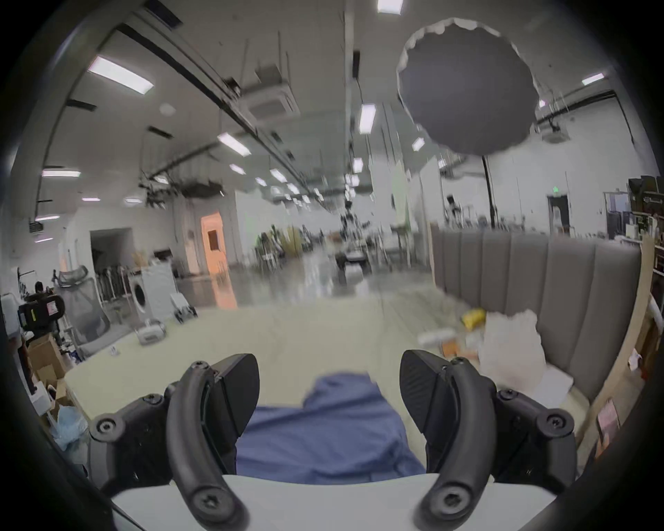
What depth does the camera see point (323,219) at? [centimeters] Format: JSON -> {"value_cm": 744.7}
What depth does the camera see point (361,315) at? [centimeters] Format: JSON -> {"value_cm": 92.1}
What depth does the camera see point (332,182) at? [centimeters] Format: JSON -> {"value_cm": 765.6}
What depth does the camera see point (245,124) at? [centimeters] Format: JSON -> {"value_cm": 356.9}
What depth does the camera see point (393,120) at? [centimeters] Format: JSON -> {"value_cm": 534.7}
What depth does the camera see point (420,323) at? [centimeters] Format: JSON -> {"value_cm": 74.4}
